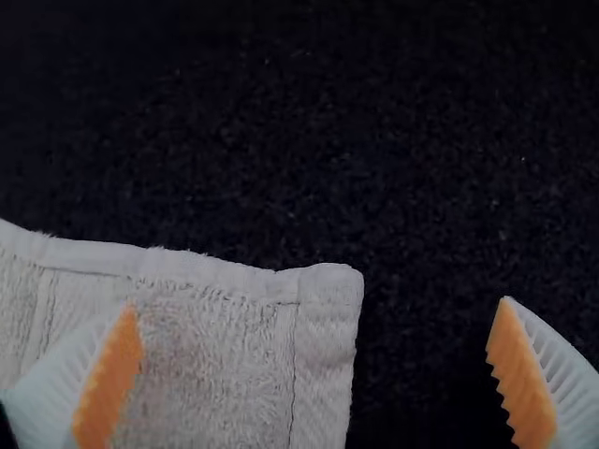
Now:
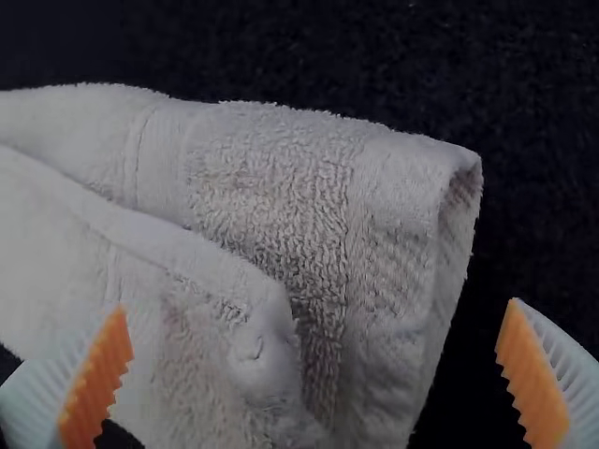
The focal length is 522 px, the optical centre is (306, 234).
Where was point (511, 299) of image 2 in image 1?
on the gripper
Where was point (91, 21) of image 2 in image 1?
out of view
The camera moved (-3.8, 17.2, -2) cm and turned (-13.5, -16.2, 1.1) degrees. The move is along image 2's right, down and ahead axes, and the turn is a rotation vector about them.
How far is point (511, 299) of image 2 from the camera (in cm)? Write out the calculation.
In image 1: it moves with the camera, so can't triangulate
Depth by eye: about 11.1 cm
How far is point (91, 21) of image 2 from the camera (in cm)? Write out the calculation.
In image 1: out of view, so can't triangulate
Depth by eye: about 19.2 cm
